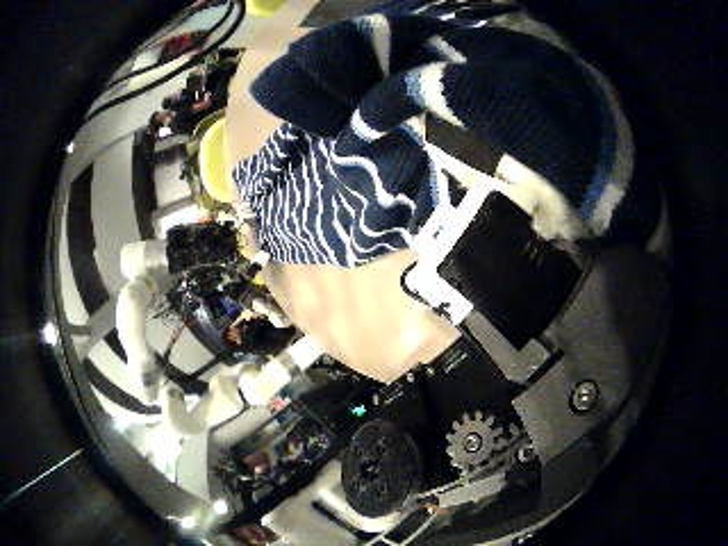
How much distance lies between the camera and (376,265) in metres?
0.203

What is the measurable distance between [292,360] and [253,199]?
0.495 meters

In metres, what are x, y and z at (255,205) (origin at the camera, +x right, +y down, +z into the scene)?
(-0.230, -0.141, 0.336)

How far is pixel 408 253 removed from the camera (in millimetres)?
169

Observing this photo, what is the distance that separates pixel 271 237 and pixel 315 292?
0.491ft

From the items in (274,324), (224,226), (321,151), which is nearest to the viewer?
(321,151)

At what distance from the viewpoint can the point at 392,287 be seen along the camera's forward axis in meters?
0.200

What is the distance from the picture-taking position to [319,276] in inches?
11.80

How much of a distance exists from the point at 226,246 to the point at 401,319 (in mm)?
349

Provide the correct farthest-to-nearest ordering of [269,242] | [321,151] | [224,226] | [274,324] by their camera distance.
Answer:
1. [274,324]
2. [269,242]
3. [224,226]
4. [321,151]

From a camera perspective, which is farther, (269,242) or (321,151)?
(269,242)

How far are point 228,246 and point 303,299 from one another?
20.2 cm

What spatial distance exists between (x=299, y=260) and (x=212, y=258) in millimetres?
174

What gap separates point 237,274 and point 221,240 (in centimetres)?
8.5

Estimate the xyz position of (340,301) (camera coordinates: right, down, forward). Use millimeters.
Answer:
(-31, 56, 288)

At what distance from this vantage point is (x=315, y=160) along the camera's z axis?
0.183 meters

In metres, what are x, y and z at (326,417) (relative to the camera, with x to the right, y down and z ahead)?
(-0.085, 0.396, 0.360)

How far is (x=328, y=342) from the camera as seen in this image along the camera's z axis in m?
0.404

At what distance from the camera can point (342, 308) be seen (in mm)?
293

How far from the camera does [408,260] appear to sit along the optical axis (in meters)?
0.172

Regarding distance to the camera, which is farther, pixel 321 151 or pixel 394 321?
pixel 394 321

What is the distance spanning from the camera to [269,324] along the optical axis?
66.85 inches

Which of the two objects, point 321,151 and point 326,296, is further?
point 326,296
